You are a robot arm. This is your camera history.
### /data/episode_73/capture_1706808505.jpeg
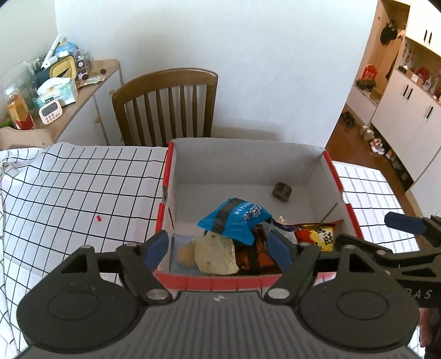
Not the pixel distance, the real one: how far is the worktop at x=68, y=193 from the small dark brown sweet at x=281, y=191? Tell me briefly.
Estimated: 0.44 metres.
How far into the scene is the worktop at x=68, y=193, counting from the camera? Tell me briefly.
0.36 metres, roughly.
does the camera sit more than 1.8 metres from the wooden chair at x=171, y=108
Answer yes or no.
no
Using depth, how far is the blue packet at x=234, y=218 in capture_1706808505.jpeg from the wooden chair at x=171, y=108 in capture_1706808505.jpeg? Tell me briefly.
approx 0.76 metres
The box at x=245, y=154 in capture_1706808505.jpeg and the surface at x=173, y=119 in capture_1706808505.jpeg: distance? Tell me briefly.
My estimate is 0.65 metres.
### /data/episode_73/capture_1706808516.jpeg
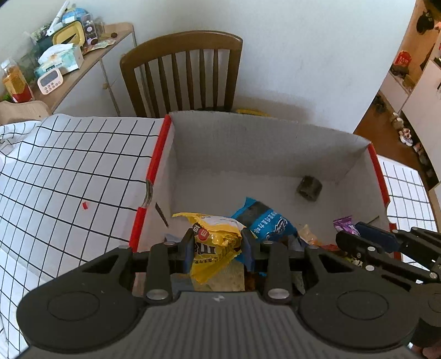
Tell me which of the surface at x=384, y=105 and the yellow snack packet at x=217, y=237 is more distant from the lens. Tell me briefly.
The surface at x=384, y=105, it's more distant.
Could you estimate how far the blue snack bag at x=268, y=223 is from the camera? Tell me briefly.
It's roughly 0.17 metres from the lens.
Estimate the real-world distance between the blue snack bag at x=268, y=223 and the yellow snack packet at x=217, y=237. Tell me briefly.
0.06 metres or so.
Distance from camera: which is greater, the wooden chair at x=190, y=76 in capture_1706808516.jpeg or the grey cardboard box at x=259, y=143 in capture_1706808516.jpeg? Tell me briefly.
the wooden chair
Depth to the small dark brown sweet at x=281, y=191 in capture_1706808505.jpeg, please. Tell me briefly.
About 0.38 metres from the camera.
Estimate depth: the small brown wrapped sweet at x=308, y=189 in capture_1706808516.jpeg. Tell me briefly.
Its depth is about 0.28 metres.
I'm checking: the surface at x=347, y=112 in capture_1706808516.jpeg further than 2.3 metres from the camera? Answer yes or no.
no
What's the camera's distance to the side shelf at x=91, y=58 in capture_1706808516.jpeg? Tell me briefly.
I'd estimate 0.51 metres.
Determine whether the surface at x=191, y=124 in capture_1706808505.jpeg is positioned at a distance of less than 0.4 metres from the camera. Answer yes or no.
no
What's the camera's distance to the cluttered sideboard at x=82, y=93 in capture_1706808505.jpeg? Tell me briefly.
0.60 metres or so.
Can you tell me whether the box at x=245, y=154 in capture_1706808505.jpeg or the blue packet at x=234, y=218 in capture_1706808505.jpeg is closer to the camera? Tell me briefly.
The blue packet is closest.
